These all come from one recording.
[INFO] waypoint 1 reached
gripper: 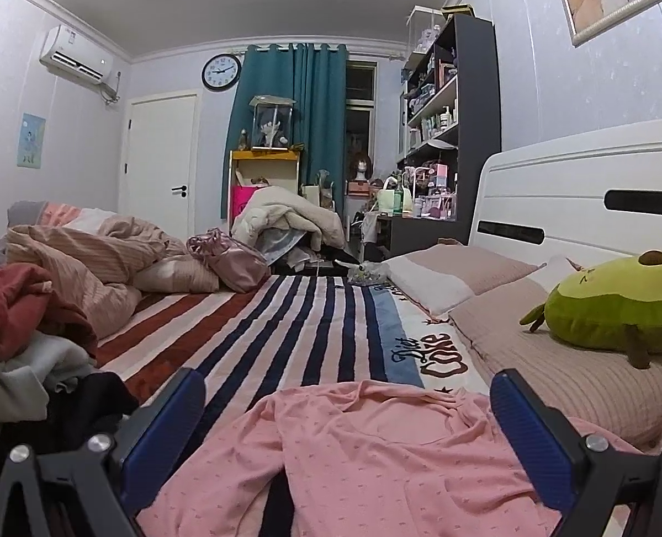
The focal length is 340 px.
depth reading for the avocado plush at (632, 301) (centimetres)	37
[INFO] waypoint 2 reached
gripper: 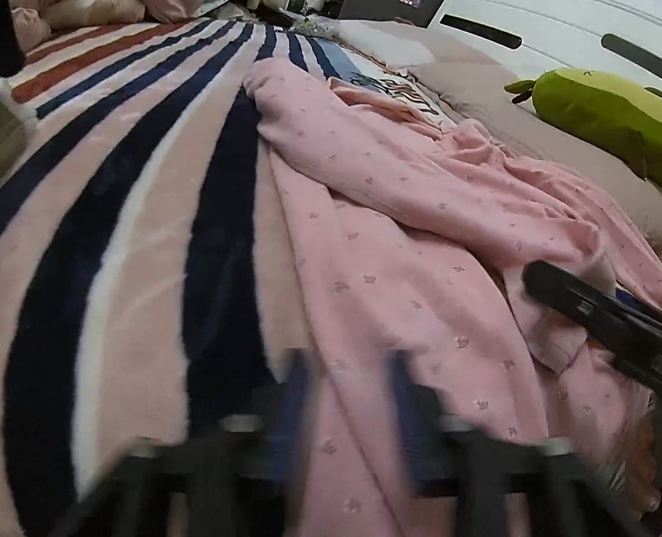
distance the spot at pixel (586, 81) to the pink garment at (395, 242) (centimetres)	52
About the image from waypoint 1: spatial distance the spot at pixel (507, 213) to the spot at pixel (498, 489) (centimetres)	123
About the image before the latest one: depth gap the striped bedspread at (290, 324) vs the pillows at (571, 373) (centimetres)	51
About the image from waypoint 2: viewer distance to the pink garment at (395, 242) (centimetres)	18
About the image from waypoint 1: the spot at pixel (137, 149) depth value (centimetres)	313
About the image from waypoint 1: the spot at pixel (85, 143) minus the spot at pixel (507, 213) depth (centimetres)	123
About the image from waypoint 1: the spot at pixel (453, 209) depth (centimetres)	172
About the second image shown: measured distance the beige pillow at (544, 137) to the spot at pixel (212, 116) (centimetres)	41
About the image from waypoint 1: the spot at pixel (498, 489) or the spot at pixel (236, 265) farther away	spot at pixel (236, 265)
